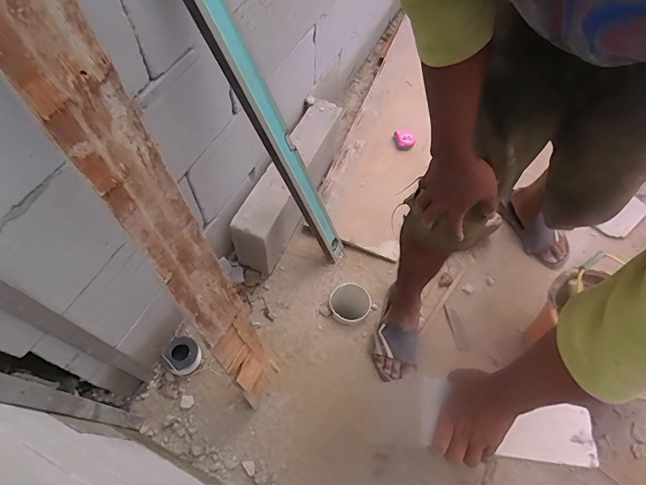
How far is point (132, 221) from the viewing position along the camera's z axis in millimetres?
501

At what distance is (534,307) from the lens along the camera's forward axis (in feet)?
3.628

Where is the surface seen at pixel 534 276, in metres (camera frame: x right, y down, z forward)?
(0.648, 0.103, 1.174)

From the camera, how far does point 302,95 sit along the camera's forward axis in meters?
1.216

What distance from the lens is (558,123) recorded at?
1.835 feet

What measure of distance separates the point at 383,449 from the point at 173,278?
69.2 cm

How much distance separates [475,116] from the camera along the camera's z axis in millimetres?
543

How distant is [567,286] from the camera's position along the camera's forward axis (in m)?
0.967

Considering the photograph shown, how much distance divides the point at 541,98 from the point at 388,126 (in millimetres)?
970

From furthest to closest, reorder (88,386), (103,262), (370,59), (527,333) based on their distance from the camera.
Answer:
(370,59), (527,333), (88,386), (103,262)

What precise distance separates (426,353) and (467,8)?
2.791ft

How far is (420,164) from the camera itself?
4.512 ft

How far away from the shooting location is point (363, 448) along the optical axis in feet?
3.115

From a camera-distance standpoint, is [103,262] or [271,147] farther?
[271,147]

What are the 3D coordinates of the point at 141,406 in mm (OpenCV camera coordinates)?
(-445, 400, 947)

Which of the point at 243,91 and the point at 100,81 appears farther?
the point at 243,91

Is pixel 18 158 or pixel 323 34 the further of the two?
pixel 323 34

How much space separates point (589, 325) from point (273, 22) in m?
0.856

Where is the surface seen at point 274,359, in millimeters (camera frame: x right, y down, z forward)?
(-127, 309, 1022)

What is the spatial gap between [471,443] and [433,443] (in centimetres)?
5.5

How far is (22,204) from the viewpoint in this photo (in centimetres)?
49.2

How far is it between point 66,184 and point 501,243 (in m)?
1.143

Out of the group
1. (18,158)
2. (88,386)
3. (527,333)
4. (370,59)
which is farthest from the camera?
(370,59)
